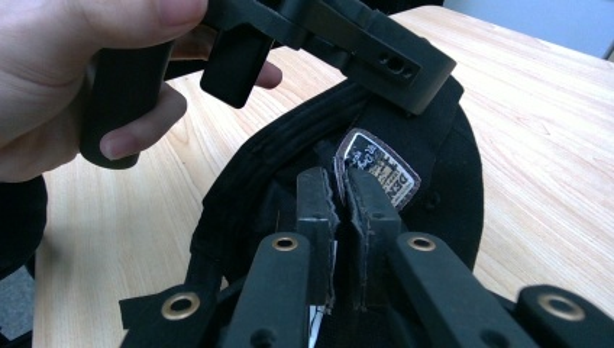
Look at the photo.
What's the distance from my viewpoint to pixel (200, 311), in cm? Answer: 5.6
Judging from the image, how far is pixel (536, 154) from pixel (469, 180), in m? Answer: 0.173
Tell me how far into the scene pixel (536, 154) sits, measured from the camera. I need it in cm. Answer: 26.5
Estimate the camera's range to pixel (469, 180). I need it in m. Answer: 0.143
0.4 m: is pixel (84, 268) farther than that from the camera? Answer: no
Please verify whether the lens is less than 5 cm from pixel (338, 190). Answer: no
